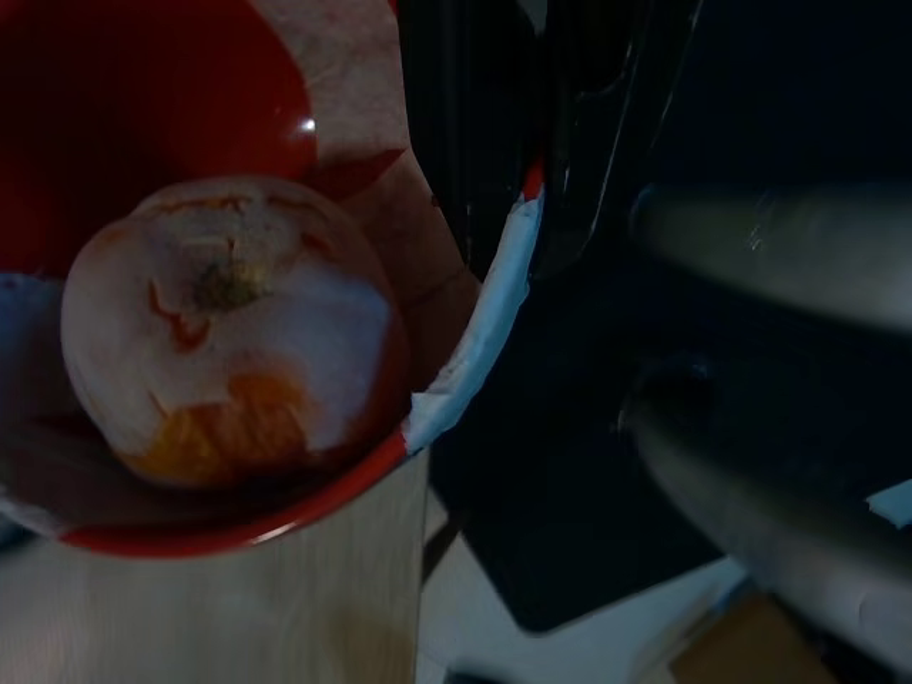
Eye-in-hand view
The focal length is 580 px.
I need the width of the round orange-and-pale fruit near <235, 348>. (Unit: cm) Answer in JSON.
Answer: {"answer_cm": 5.4}
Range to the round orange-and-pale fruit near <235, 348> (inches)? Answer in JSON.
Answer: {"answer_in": 3.3}
